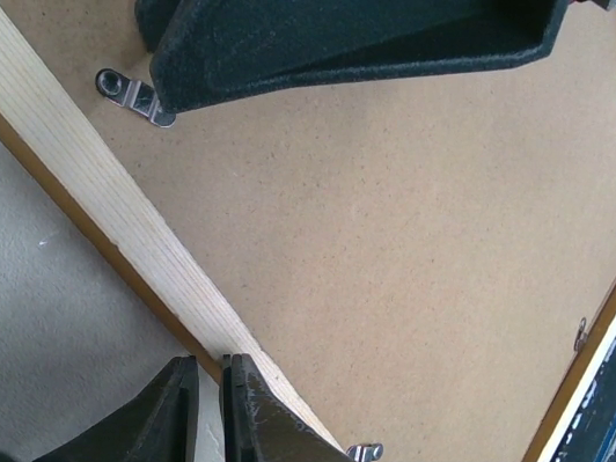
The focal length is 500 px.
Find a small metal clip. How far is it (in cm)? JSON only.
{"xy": [126, 92], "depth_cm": 12.9}
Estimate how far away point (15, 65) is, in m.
0.108
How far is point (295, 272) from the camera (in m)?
0.171
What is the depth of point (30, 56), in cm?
10.9
